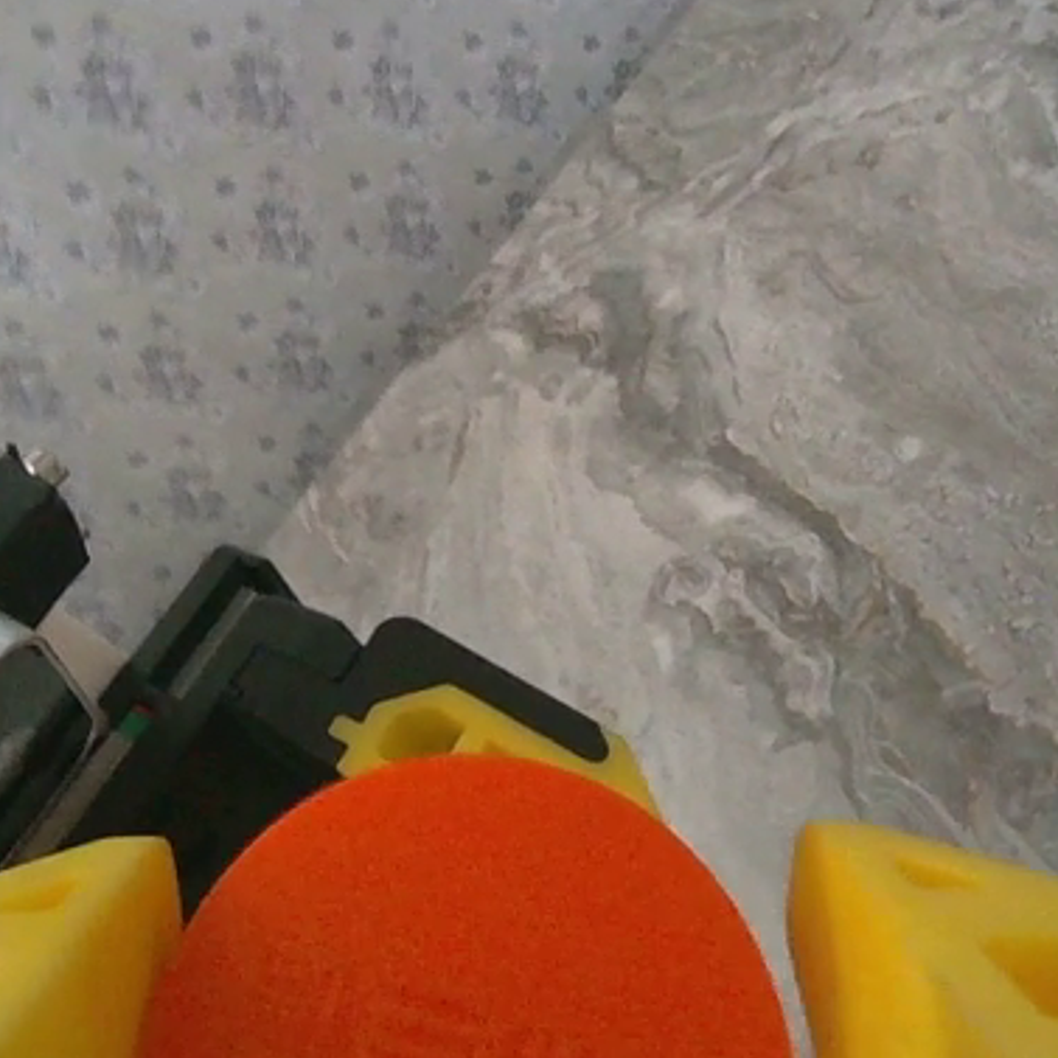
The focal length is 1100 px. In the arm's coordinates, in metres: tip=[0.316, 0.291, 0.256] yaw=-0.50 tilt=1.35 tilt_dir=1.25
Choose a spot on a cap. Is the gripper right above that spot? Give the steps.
Cap: at (470, 944)
Spot straight below the gripper: (484, 882)
Gap right in the image ≈ 0.003 m
Gap up in the image ≈ -0.008 m
Image right, in the arm's axes = (cos(yaw), sin(yaw)) = (cos(-0.50), sin(-0.50)) = (0.878, -0.479)
Image up, in the arm's axes = (-sin(yaw), cos(yaw)) = (0.479, 0.878)
Move = gap right * image right + gap up * image up = 0.003 * (0.878, -0.479) + (-0.008) * (0.479, 0.878) = (-0.001, -0.008) m
Goal = tip + move = (0.316, 0.291) + (-0.001, -0.008) = (0.315, 0.283) m
Distance to move = sqrt((-0.001)^2 + (-0.008)^2) = 0.008 m
Lined up (within 0.02 m)? 0.008 < 0.02, so yes
